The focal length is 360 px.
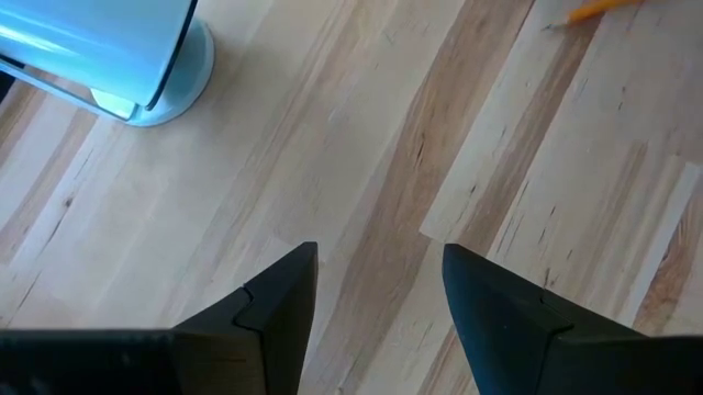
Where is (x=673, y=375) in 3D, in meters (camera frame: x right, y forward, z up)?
(0.034, 0.038, -0.019)

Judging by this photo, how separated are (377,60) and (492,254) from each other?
0.510 feet

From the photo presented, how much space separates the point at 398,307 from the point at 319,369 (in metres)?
0.064

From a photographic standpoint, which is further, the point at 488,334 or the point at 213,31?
the point at 213,31

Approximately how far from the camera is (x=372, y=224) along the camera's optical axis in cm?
23.7

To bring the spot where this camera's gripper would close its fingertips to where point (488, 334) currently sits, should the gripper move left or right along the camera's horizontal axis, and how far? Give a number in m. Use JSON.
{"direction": "right", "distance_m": 0.020}

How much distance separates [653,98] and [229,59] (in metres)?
0.295

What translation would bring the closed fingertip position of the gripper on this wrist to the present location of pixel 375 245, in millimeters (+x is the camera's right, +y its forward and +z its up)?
(4, 125, -9)

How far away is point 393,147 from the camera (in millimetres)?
243

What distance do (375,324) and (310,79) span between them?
0.178 meters

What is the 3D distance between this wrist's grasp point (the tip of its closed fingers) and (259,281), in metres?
0.044

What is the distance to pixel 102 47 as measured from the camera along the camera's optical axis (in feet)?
0.601

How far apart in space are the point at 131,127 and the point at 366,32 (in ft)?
0.650

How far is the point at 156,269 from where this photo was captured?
0.256 meters

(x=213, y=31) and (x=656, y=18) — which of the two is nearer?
(x=656, y=18)

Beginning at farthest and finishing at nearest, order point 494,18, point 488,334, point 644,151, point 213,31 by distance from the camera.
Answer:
point 213,31 > point 494,18 > point 644,151 > point 488,334

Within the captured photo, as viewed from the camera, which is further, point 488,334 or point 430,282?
point 430,282

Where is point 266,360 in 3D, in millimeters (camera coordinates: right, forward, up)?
(-16, 63, -28)

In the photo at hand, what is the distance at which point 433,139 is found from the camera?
0.788 ft

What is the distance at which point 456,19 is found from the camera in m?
0.252

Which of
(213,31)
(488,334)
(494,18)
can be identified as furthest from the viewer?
(213,31)

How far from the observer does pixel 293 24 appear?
272 millimetres

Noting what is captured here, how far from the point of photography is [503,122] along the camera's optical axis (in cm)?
23.5

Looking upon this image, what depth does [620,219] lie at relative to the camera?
0.214 metres

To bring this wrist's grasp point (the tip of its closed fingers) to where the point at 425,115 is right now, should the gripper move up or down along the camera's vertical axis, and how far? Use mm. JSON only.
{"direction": "up", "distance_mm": 78}

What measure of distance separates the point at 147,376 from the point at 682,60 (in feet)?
1.032

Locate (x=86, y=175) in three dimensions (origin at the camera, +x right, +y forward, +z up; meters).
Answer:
(-0.213, 0.280, 0.022)
